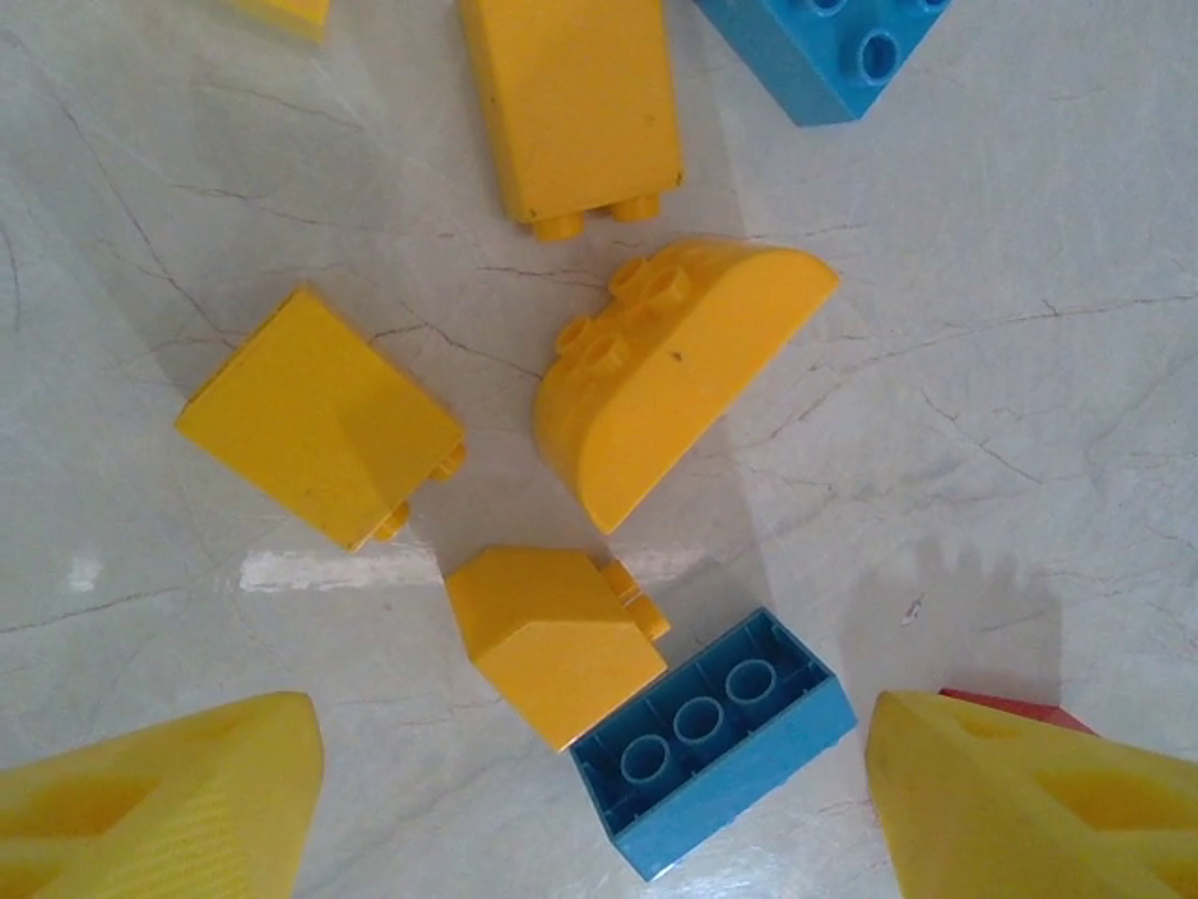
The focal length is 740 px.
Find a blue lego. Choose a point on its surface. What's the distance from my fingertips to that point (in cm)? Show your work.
Where the fingertips would meet: pixel (594, 730), depth ≈ 9.3 cm
Blue lego: pixel (717, 735), depth ≈ 17.4 cm
Ahead = object depth − fingertip depth = 17.4 − 9.3 = 8.1 cm
Right of the fingertips ≈ 3.0 cm
Down from the fingertips ≈ 3.2 cm
Straight-line distance = √(ahead² + right² + down²) = √(8.1² + 3.0² + 3.2²) = 9.2 cm
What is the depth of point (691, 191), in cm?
15.2
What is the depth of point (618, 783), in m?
0.180
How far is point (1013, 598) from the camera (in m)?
0.230
